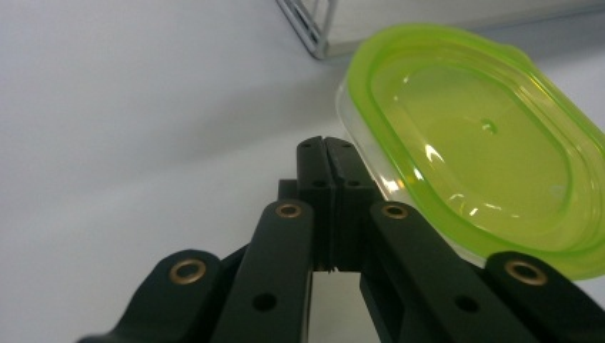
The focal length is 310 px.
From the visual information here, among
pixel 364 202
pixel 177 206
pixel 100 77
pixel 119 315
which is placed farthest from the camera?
pixel 100 77

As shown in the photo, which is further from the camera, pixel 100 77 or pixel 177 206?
pixel 100 77

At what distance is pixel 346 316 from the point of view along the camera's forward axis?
126 mm

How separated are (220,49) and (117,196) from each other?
0.105 meters

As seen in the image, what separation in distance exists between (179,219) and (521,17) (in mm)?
297

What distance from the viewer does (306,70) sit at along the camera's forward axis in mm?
191

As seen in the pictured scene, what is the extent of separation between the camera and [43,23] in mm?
172

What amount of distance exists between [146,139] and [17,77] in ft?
0.240

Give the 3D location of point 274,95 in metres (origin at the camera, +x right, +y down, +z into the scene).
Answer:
(-0.015, -0.043, 0.177)

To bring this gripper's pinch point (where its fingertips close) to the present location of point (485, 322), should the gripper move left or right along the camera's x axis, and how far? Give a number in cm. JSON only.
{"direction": "right", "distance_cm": 1.8}

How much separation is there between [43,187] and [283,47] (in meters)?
0.147

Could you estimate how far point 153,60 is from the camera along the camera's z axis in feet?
0.569

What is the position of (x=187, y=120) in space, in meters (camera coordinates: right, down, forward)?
(-0.058, -0.026, 0.158)

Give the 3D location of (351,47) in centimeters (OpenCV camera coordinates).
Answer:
(3.2, -7.8, 19.4)

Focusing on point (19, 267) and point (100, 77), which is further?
point (100, 77)

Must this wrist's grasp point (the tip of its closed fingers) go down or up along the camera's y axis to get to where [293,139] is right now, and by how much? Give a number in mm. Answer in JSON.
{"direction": "up", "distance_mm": 23}

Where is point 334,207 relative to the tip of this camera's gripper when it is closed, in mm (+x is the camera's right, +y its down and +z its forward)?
(-1, 4, -26)

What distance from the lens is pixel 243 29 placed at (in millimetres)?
199

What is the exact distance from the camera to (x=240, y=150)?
155mm

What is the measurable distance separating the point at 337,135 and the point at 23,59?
0.168 metres

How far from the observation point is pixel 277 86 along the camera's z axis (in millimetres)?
181

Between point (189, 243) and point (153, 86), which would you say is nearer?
point (189, 243)

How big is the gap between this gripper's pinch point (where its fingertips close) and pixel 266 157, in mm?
53

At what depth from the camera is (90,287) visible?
11.5 centimetres

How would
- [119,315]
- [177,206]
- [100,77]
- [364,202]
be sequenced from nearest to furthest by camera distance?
[364,202] → [119,315] → [177,206] → [100,77]

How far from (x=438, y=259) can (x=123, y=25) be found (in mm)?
208

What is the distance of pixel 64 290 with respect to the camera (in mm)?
113
